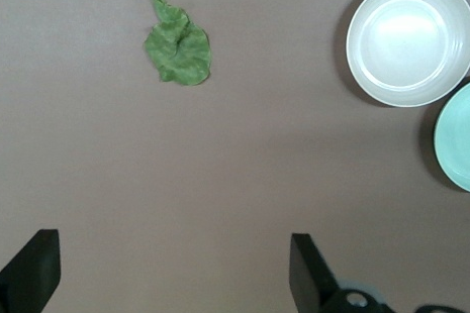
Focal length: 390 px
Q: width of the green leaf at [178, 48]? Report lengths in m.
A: Somewhere near 0.097 m.
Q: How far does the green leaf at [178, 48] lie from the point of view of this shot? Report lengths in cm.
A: Depth: 61.4 cm.
